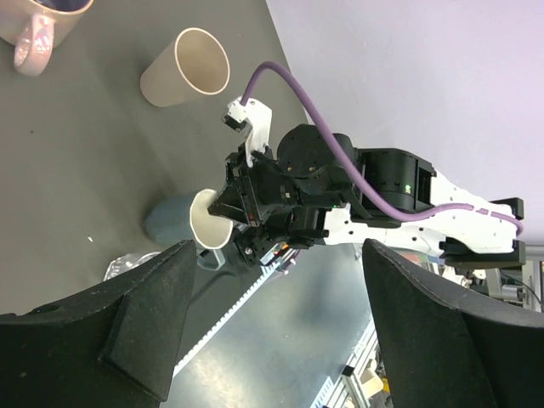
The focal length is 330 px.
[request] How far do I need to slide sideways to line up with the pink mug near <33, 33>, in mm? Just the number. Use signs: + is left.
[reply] 247
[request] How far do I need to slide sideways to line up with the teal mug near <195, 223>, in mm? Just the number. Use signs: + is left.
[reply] 119
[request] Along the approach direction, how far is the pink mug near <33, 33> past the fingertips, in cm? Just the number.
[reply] 26.0
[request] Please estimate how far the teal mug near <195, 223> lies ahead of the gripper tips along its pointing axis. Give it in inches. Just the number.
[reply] 8.1
